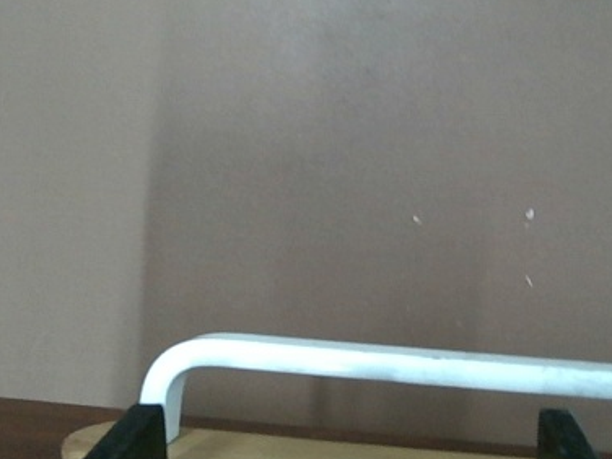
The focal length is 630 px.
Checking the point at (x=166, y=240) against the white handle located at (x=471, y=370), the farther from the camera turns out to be the point at (x=166, y=240).
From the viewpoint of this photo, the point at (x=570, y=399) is 298 mm away.
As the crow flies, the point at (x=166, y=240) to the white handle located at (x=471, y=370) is 195 mm.
